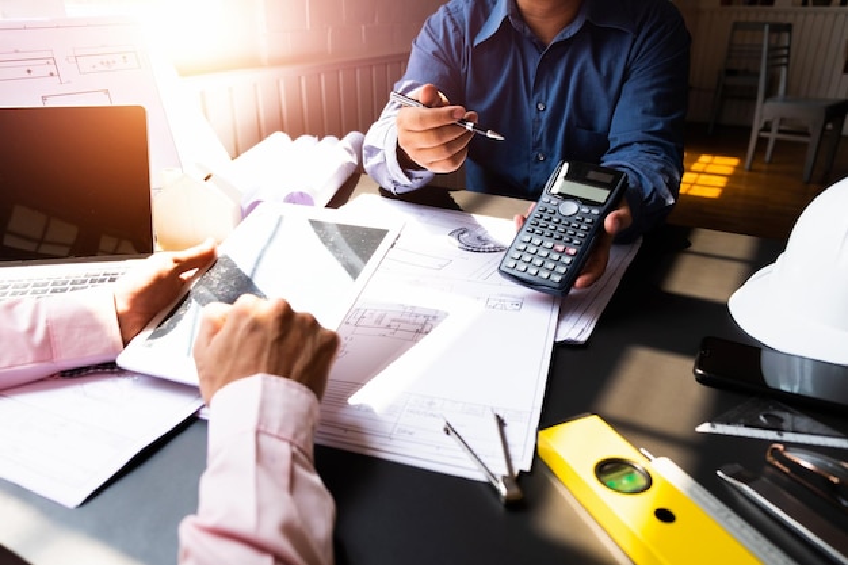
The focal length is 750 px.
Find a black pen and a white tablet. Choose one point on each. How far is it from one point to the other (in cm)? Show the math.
Black pen: at (457, 122), depth ≈ 74.9 cm
White tablet: at (270, 271), depth ≈ 60.7 cm
Offset across the image ≈ 21.7 cm
Depth offset = 74.9 - 60.7 = 14.2 cm
Total distance = sqrt(offset across the image^2 + depth offset^2) = sqrt(21.7^2 + 14.2^2) = 25.9 cm
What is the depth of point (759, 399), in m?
0.508
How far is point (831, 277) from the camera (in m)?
0.528
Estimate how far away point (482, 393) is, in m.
0.508
